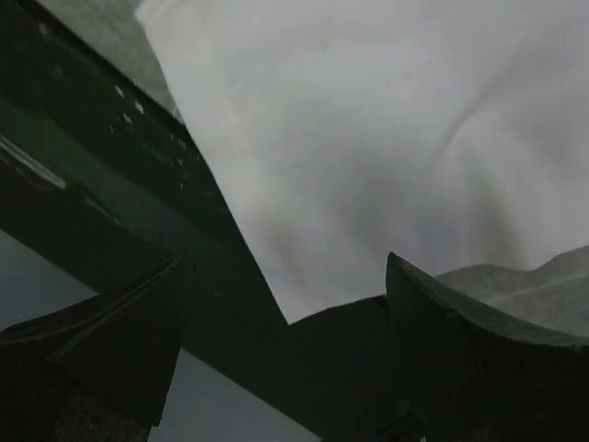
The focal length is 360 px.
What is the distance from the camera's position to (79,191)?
198mm

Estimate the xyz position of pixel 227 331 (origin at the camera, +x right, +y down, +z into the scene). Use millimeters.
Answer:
(-48, 73, 234)

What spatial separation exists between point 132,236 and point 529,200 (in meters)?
0.215

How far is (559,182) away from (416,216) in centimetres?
7.0

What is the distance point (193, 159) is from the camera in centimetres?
18.7

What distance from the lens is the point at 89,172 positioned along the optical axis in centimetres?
19.3

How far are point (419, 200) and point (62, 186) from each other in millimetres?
193

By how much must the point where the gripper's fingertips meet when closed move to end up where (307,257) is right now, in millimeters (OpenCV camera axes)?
(9, 3, 57)

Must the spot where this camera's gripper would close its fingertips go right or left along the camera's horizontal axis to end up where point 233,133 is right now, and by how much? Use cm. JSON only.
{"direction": "left", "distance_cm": 2.9}

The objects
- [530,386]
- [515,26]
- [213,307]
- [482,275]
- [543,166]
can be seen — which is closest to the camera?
[530,386]

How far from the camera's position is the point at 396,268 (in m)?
0.131

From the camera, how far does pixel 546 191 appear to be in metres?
0.178

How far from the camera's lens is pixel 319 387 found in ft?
0.816

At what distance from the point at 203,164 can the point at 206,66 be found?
1.87 inches

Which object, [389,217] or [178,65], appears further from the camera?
[389,217]

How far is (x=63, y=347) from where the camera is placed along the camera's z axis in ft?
0.222

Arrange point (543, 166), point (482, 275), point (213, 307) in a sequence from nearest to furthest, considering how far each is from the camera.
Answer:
point (543, 166), point (482, 275), point (213, 307)

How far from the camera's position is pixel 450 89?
162 mm

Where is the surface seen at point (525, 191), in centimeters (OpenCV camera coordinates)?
(11.1, -1.4, 17.9)

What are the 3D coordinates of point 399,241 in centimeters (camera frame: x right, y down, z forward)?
(5.4, 1.2, 19.8)

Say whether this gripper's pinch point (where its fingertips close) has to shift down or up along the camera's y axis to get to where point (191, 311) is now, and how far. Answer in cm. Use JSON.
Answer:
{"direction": "down", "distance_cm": 4.0}

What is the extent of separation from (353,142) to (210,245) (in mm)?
99

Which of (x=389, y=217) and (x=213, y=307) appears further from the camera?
(x=213, y=307)

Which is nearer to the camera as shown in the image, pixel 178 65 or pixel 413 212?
pixel 178 65

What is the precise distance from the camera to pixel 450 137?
0.171m

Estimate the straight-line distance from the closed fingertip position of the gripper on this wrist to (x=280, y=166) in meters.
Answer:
0.059

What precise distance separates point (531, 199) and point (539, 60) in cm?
6.6
